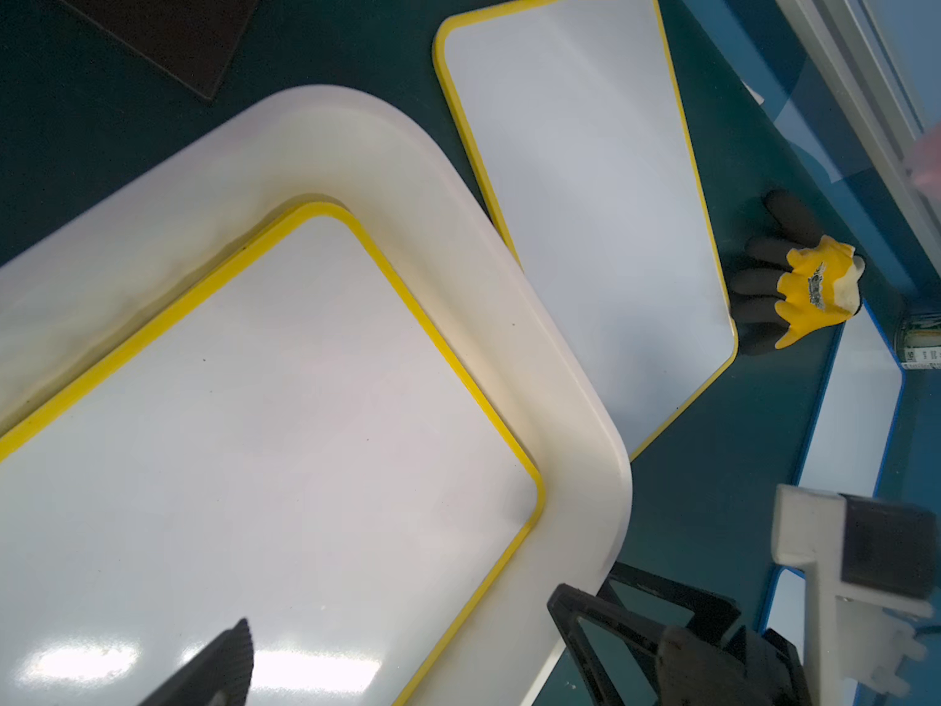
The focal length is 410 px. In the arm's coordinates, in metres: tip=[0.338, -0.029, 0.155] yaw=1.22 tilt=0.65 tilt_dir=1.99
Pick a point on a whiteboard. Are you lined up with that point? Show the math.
Whiteboard: at (556, 75)
Where the gripper would land if it went straight down: (325, 482)
Offset right in the image ≈ 0.151 m
Offset up in the image ≈ 0.240 m
Image right, in the arm's axes = (cos(yaw), sin(yaw)) = (cos(1.22), sin(1.22)) = (0.344, 0.939)
Image up, in the arm's axes = (-sin(yaw), cos(yaw)) = (-0.939, 0.344)
Move = offset right · image right + offset up · image up = 0.151 · (0.344, 0.939) + 0.240 · (-0.939, 0.344) = (-0.173, 0.224) m
Goal = tip + move = (0.338, -0.029) + (-0.173, 0.224) = (0.165, 0.195) m
Distance to move = √((-0.173)² + 0.224²) = 0.283 m
Lined up (within 0.02 m)? 0.283 ≥ 0.02, so no
